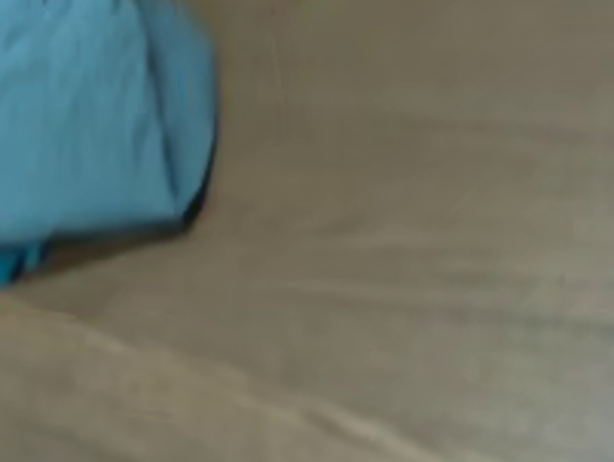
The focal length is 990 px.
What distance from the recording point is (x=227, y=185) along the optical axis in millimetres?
701

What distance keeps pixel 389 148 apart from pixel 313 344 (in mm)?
149

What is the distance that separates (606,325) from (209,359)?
0.229 m

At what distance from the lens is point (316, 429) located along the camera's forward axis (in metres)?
0.556

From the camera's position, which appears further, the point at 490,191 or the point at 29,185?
the point at 29,185

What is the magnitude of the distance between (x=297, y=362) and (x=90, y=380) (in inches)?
5.80

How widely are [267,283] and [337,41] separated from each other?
8.39 inches

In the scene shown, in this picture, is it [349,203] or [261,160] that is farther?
[261,160]

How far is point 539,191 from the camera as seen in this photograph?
1.968 feet

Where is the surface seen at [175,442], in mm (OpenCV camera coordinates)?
(-80, 126, 585)

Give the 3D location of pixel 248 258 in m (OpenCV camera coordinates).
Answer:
(-0.040, 0.018, 0.651)

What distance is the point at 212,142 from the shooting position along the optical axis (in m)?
0.728

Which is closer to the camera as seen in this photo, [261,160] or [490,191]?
[490,191]

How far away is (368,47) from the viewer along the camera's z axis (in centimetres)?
73.3

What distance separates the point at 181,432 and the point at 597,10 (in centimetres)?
37.5

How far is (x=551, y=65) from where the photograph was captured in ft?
2.152

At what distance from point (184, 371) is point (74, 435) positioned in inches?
3.26

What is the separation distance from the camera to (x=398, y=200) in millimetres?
634

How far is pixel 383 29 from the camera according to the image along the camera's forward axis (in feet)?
2.423

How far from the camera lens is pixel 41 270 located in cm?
72.0

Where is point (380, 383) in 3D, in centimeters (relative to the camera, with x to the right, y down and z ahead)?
(3.9, 8.5, 55.9)
